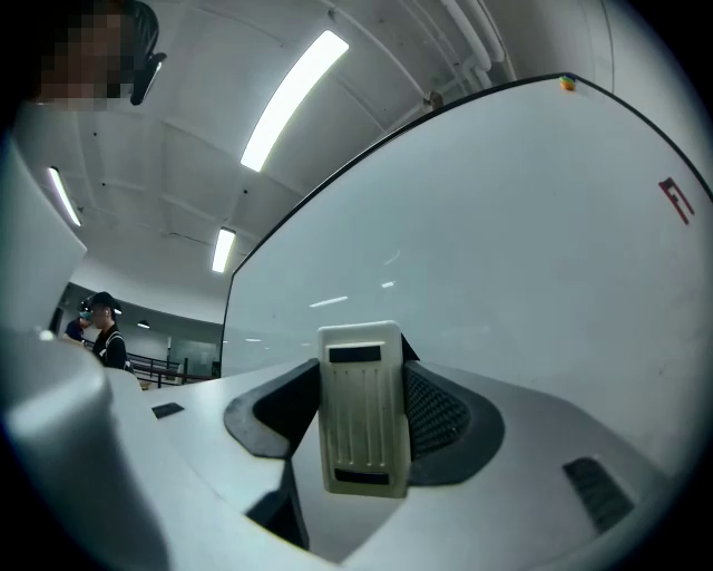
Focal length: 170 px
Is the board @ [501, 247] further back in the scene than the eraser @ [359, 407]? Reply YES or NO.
YES
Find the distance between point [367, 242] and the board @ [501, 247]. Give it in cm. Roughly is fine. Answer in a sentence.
Measured in 3D, the distance from point [367, 242] to the board @ [501, 247] is 15 cm.
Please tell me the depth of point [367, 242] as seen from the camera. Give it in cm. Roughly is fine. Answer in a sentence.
In this image, the depth of point [367, 242] is roughly 22 cm.
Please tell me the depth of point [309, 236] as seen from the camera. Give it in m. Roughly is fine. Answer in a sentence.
Point [309, 236] sits 0.31 m from the camera.
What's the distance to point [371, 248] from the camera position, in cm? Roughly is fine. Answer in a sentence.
The camera is separated from point [371, 248] by 21 cm.
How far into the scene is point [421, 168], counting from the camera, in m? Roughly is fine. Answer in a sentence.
Point [421, 168] sits 0.20 m from the camera.
